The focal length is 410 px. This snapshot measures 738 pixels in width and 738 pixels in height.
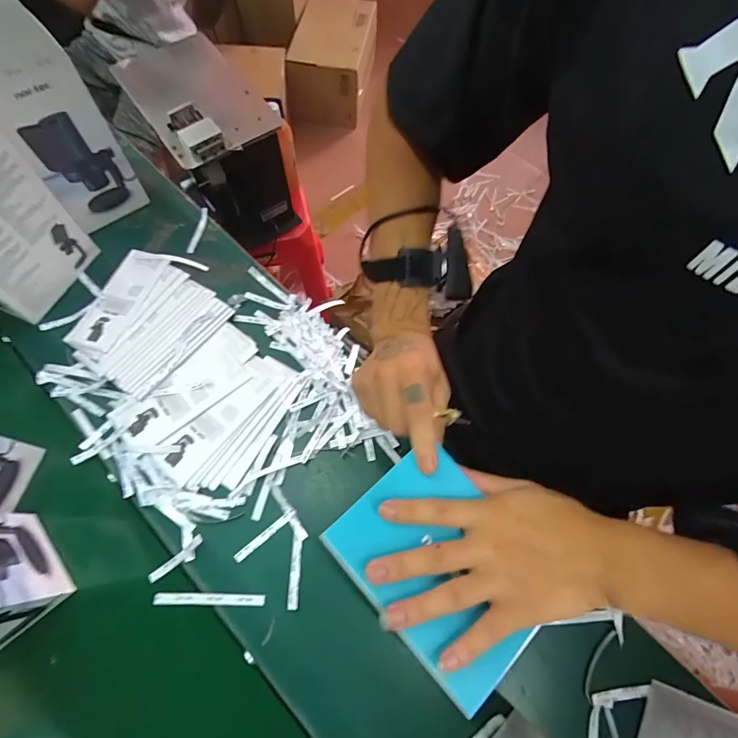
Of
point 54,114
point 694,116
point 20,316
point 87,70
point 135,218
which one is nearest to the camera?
point 694,116

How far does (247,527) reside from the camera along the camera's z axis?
512 millimetres

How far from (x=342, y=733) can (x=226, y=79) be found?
4.596ft

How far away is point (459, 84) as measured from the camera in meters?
0.286

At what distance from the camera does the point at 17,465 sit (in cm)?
50.1

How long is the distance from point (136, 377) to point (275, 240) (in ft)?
1.919

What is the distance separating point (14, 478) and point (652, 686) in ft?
2.628

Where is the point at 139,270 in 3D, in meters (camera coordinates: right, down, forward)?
(-0.364, -0.156, 0.643)

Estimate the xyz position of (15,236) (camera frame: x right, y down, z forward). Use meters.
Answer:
(-0.451, -0.169, 0.518)

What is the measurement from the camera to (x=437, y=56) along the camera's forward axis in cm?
29.4

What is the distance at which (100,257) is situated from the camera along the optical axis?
25.72 inches

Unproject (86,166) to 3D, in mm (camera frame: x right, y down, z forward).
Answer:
(-415, -298, 596)

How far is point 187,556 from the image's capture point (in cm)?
49.1

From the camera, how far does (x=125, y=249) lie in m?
0.668

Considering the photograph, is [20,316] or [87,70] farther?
[87,70]

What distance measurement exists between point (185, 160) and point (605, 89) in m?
0.720

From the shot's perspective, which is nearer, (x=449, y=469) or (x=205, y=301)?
(x=449, y=469)

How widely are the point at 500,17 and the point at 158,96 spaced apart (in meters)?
1.245

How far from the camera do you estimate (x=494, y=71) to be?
259 mm

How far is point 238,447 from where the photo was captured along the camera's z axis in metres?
0.549

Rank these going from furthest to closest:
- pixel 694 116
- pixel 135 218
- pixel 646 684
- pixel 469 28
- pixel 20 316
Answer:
pixel 135 218, pixel 20 316, pixel 646 684, pixel 469 28, pixel 694 116

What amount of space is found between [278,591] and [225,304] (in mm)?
402

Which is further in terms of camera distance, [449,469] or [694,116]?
[449,469]
